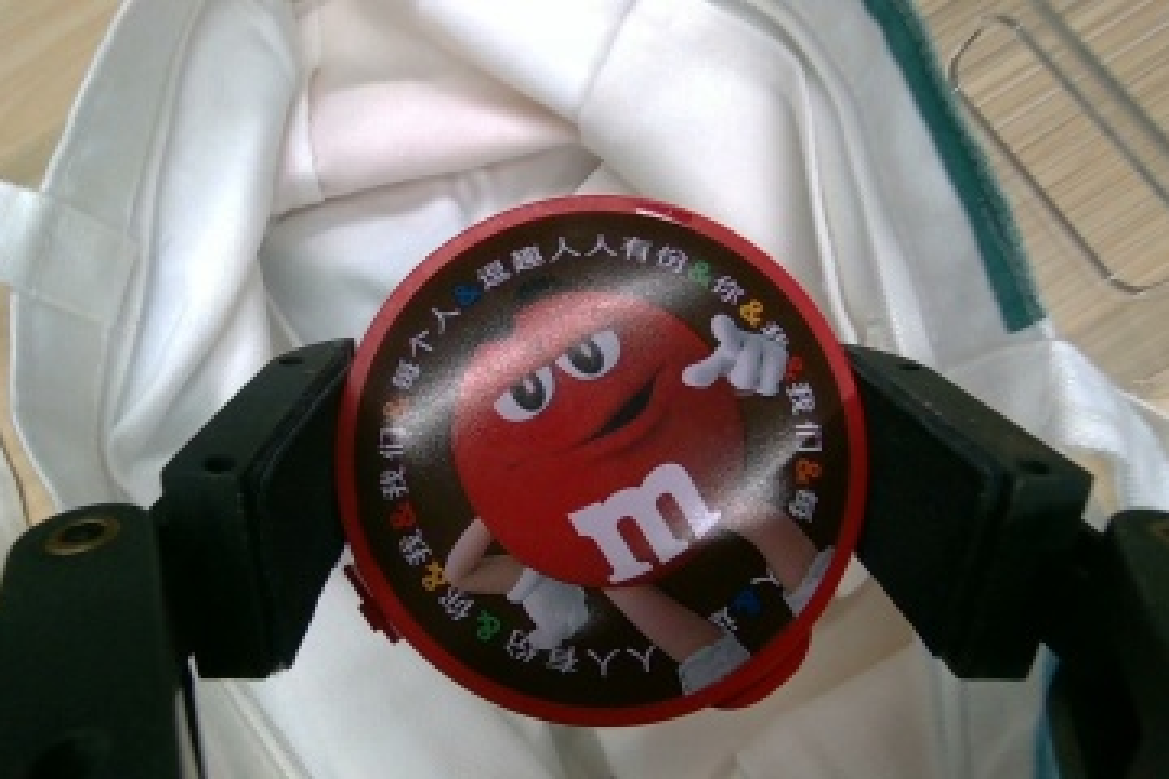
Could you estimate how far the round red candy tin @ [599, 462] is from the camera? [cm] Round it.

The round red candy tin @ [599, 462] sits about 8 centimeters away.

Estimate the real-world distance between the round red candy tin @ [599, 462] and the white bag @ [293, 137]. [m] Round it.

Estimated: 0.19 meters.

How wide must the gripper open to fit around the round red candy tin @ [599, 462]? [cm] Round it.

Probably around 6 centimeters.

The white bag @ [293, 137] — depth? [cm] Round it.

Roughly 22 centimeters.

